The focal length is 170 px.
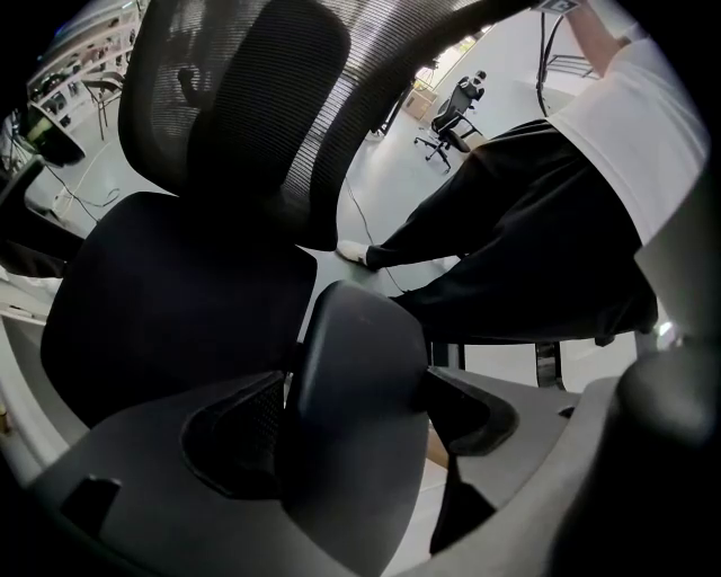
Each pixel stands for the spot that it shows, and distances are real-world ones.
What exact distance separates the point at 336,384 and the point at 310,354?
0.023 meters

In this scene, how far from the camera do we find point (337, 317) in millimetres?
104

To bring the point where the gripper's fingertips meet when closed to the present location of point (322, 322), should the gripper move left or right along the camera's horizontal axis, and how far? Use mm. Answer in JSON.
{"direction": "left", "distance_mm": 30}

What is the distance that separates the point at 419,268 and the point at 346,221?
571 mm

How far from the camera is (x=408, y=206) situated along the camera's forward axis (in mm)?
1240

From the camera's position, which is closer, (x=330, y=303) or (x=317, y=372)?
(x=317, y=372)

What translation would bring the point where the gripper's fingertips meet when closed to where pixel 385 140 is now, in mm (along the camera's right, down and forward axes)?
(283, -1641, 1339)

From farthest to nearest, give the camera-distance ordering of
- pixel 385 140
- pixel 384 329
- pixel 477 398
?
pixel 385 140
pixel 384 329
pixel 477 398

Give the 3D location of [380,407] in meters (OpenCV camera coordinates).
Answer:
(0.013, 0.072, 0.090)

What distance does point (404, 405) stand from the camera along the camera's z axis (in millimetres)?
95

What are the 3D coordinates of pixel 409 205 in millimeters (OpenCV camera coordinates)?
(411, -672, 1251)

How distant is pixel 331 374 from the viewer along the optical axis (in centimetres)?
8.9

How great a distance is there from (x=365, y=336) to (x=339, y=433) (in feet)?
0.193

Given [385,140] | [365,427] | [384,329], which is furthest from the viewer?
[385,140]

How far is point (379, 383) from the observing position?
0.096 meters

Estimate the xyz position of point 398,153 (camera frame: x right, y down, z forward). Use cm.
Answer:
(40.9, -139.4, 144.6)

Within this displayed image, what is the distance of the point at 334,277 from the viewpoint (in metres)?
0.832

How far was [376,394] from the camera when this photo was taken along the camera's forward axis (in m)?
0.093

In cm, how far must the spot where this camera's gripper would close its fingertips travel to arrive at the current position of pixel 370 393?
2.0

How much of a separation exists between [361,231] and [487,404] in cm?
100.5

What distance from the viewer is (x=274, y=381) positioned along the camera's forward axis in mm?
84

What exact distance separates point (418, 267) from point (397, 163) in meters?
1.080

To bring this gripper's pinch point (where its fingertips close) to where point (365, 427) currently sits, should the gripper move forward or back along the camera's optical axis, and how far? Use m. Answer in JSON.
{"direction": "back", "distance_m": 0.028}

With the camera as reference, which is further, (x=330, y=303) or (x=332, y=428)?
(x=330, y=303)

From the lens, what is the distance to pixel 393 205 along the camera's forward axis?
1168mm

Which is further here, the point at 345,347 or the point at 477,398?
the point at 345,347
